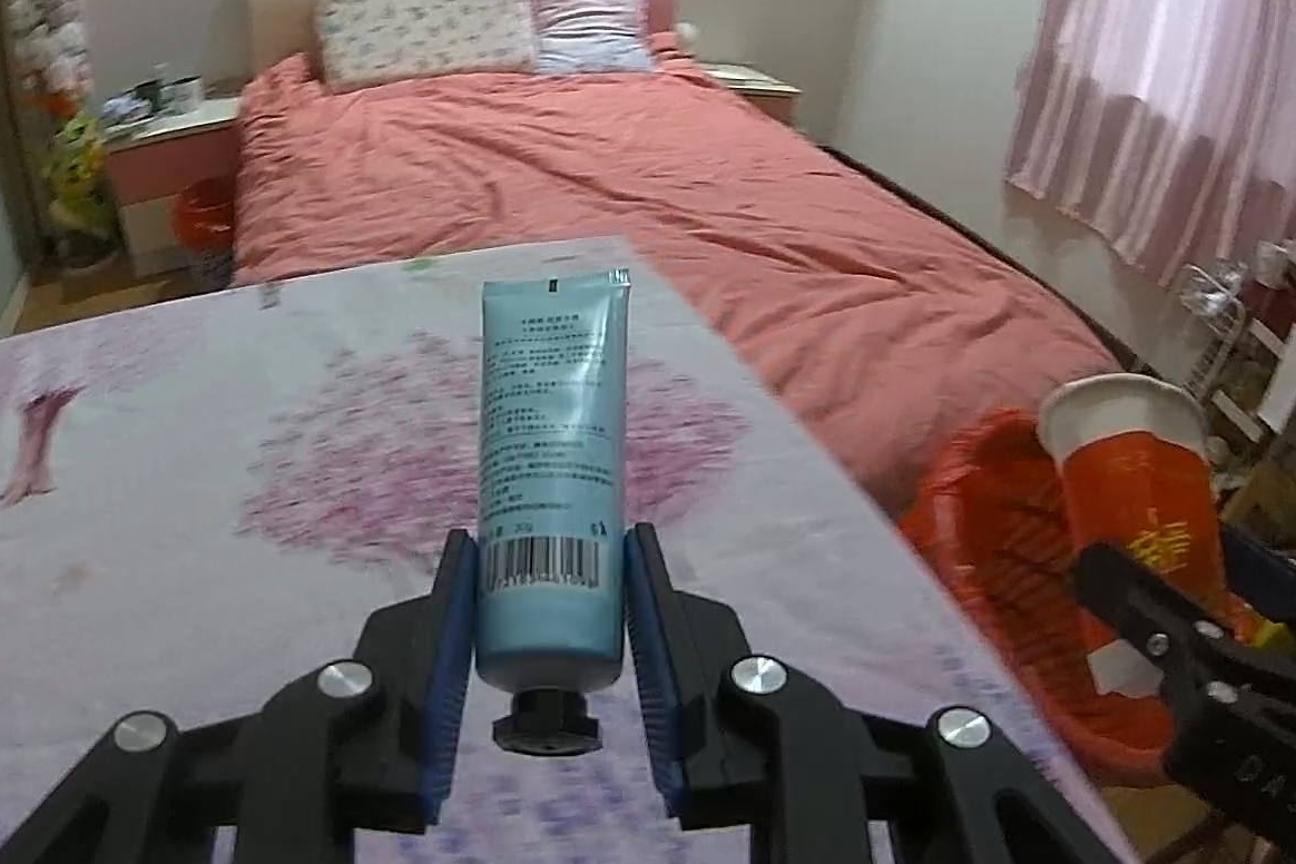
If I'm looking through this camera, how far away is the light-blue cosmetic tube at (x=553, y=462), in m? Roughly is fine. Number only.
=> 0.12
